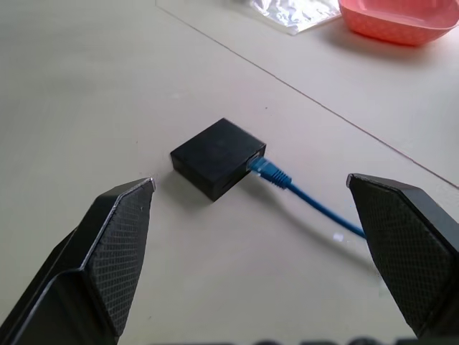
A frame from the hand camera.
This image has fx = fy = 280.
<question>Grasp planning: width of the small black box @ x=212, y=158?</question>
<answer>5.6 centimeters</answer>
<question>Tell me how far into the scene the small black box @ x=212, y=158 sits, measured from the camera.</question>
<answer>20.0 centimeters</answer>
